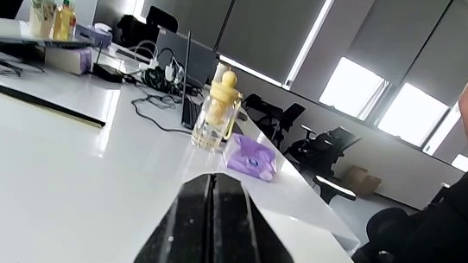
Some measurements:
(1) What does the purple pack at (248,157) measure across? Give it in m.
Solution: 0.082 metres
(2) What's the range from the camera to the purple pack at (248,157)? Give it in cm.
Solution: 60.2 centimetres
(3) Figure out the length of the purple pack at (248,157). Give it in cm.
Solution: 12.8 centimetres
